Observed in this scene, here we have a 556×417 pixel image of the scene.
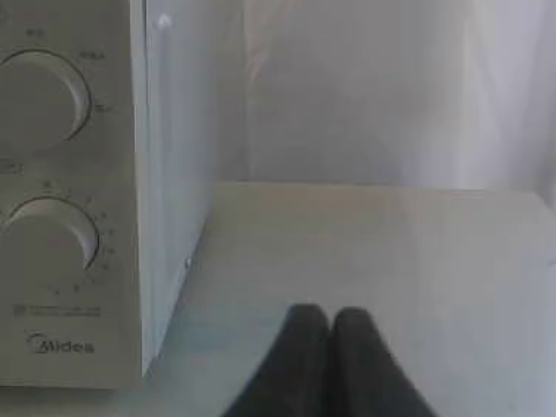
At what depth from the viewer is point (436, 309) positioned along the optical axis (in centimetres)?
54.4

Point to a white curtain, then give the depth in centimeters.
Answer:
[419, 9], 73.2 centimeters

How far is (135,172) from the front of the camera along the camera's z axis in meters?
0.371

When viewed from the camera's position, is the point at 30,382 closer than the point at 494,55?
Yes

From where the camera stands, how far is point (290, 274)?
1.948 feet

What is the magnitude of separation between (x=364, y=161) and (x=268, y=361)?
721mm

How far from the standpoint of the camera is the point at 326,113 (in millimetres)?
785

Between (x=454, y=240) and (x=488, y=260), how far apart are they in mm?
45

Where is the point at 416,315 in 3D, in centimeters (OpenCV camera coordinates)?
(10.2, 7.9, 53.7)

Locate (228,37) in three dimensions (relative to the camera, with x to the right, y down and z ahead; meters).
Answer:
(-0.051, -0.177, 0.752)

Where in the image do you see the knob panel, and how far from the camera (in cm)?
[43,161], 36.5 cm

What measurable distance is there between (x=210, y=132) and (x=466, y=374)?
0.321 meters

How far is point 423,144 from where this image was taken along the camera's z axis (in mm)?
795

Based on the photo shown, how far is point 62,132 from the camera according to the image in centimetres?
34.9

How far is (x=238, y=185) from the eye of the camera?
2.548ft

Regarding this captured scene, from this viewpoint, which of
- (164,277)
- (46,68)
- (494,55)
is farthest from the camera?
(494,55)

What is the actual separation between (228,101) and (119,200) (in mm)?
423

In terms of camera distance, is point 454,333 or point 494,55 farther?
point 494,55

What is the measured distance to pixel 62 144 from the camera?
0.362m
